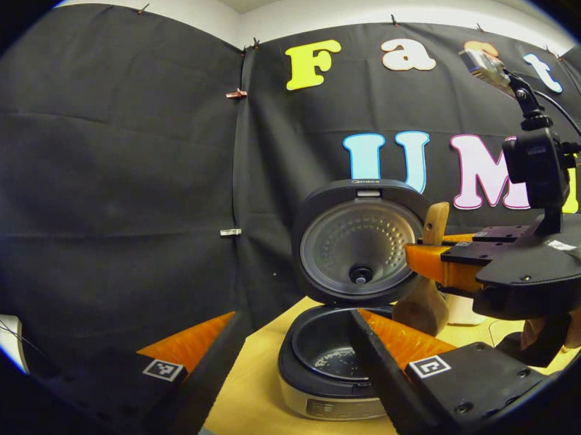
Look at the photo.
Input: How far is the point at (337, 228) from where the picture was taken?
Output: In camera coordinates, the point at (337, 228) has a depth of 14 inches.
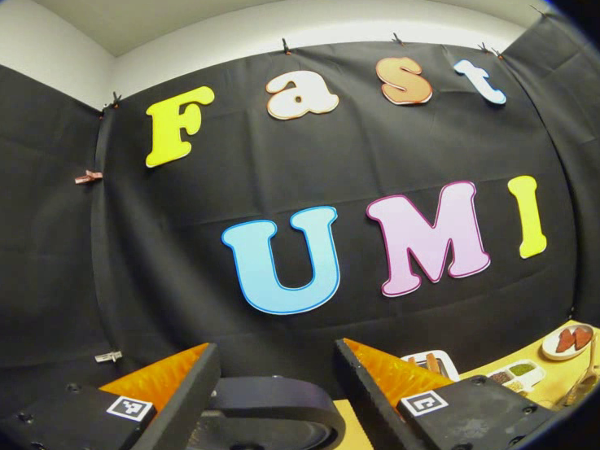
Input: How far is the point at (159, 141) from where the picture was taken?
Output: In camera coordinates, the point at (159, 141) has a depth of 33 inches.
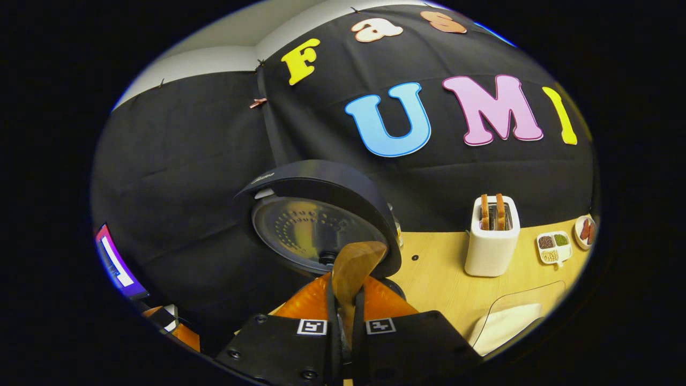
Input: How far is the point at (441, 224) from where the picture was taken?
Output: In camera coordinates, the point at (441, 224) has a depth of 25 inches.
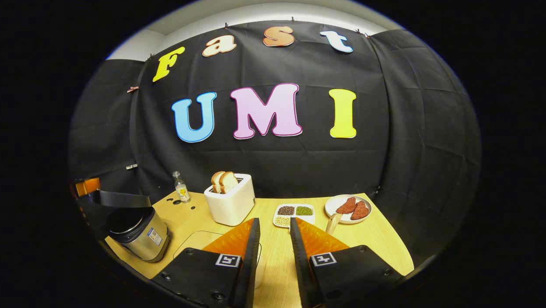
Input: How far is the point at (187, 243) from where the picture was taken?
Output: In camera coordinates, the point at (187, 243) has a depth of 12 inches.
